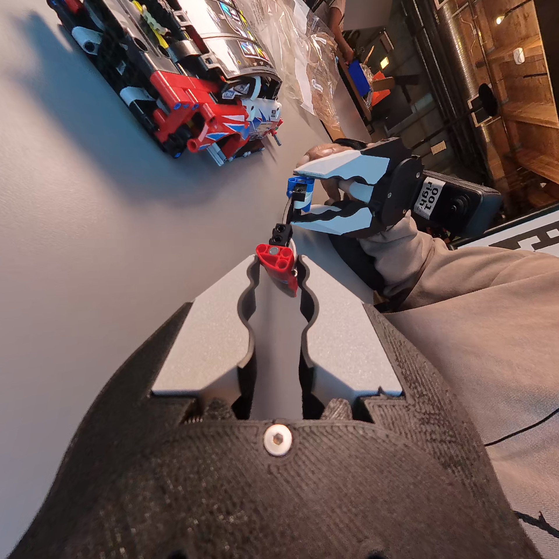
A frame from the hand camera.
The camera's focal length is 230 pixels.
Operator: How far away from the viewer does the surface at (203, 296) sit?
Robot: About 9.8 cm from the camera.
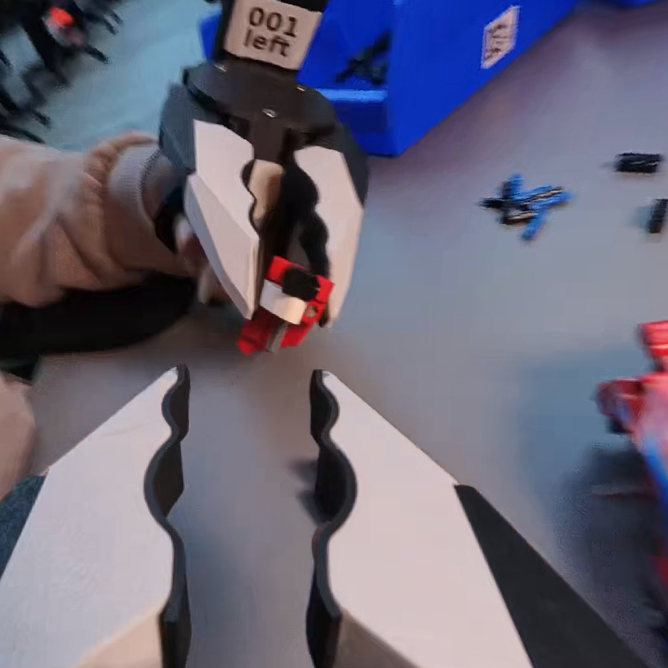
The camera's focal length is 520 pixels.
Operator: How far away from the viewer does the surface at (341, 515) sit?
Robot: About 9.7 cm from the camera.
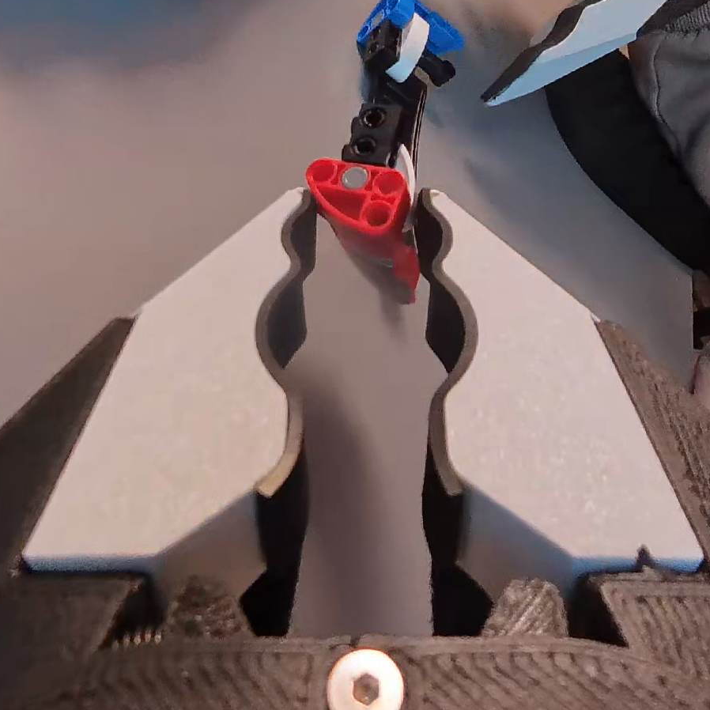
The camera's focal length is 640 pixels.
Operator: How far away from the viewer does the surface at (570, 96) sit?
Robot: About 32.2 cm from the camera.
